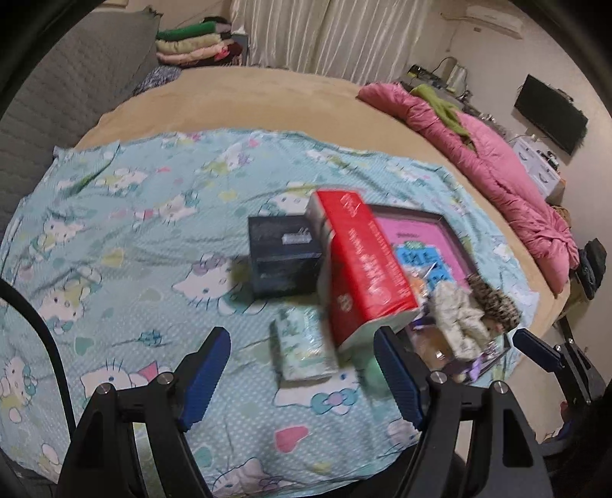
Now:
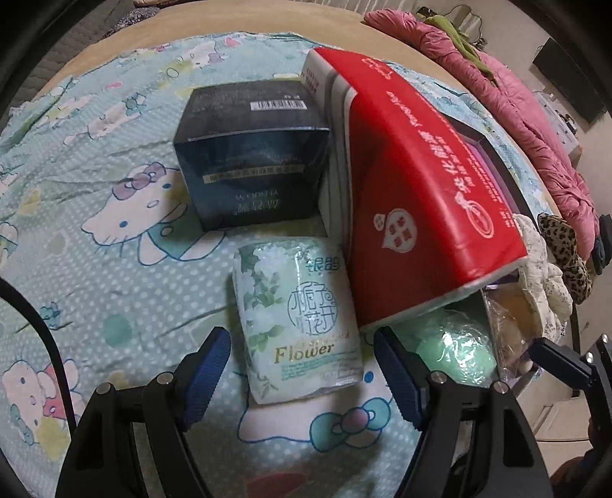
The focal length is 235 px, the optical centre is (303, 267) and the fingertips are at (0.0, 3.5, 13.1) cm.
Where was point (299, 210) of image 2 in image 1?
[306, 290]
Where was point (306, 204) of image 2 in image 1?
[309, 286]
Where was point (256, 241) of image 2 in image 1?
[285, 305]
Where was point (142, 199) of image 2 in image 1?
[215, 276]
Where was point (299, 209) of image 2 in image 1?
[306, 289]
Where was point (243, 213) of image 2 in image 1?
[277, 291]
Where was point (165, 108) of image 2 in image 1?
[215, 209]
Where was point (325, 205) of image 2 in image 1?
[319, 289]
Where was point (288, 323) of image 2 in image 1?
[302, 342]
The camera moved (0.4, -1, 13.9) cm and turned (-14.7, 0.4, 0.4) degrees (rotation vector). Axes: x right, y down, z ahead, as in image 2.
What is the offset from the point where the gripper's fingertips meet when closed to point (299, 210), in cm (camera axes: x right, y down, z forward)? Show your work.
In image 1: (306, 290)
Lens distortion: small
Corrected for the turn = (306, 290) rotated by (14.7, -0.4, -0.4) degrees = (304, 229)
Shift in y = 229 − 210 = 19 px
Pixels from centre = 229 − 267 = -38 px
Depth = (focal length × move down − pixels from centre × move ahead) / shift = (235 × (-1) − (-38) × 13.9) / 19 = (-235 − (-528.2)) / 19 = 293.2 / 19 = 15.4 cm
Right of the camera = (x − centre x) × depth / focal length = (299 − 303) × 15.4 / 235 = -0.3 cm
Down from the camera = (y − centre y) × depth / focal length = (210 − 267) × 15.4 / 235 = -3.7 cm
From the fingertips = (right, down, depth) − fingertips = (-0.3, -3.7, 15.4) − (0.0, 3.5, 13.1) = (-0.3, -7.2, 2.3) cm
Between the fingers? no
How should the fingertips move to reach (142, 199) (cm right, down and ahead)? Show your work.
In image 1: (215, 276)
Lens distortion: too large to triangulate
Depth ≈ 13.8 cm
Right of the camera ≈ -11.8 cm
Down from the camera ≈ -5.0 cm
From the fingertips = (right, down, depth) − fingertips = (-11.8, -5.0, 13.8) − (0.0, 3.5, 13.1) = (-11.8, -8.5, 0.7) cm
Between the fingers? no
